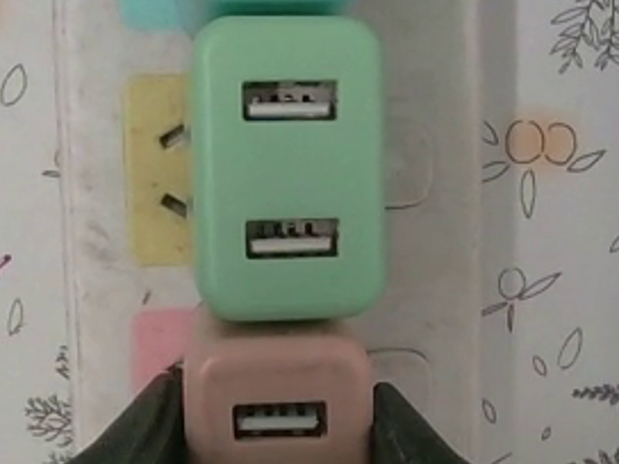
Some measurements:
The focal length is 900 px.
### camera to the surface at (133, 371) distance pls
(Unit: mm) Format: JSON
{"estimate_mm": 168}

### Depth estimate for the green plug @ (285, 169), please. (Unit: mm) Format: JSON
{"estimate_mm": 118}

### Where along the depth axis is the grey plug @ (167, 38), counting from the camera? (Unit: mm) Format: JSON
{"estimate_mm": null}

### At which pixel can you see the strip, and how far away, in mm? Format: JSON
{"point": [456, 199], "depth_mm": 197}

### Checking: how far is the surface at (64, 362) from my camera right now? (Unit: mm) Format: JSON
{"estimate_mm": 189}

